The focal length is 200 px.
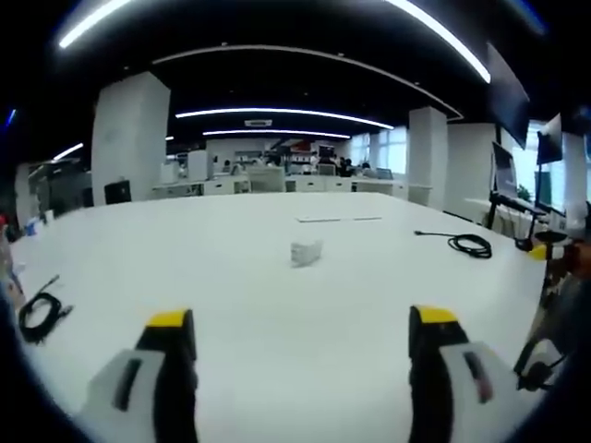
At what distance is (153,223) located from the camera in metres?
0.52

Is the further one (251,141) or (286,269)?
(251,141)

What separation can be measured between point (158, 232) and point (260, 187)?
175.2 centimetres

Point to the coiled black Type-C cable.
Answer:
(473,243)

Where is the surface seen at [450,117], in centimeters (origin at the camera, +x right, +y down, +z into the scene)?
(385.6, -264.9, 332.4)

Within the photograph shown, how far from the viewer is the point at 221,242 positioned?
41.0 cm

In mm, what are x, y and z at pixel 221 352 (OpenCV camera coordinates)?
(-75, 125, 144)

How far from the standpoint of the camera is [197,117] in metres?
4.51

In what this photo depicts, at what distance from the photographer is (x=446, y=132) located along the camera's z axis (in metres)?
3.29

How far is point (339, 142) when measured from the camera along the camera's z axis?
5833 millimetres

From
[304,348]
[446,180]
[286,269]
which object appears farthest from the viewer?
[446,180]

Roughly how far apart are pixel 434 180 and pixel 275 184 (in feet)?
11.67

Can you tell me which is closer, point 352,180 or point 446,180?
point 352,180

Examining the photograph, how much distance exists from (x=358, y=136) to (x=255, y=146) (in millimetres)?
3383

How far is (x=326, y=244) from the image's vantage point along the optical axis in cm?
41.6

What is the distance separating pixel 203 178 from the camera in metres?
2.23

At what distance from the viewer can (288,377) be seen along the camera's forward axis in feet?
0.41

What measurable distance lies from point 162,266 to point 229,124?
5951 mm

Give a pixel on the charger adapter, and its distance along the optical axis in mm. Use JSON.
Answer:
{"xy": [306, 251], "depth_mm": 324}
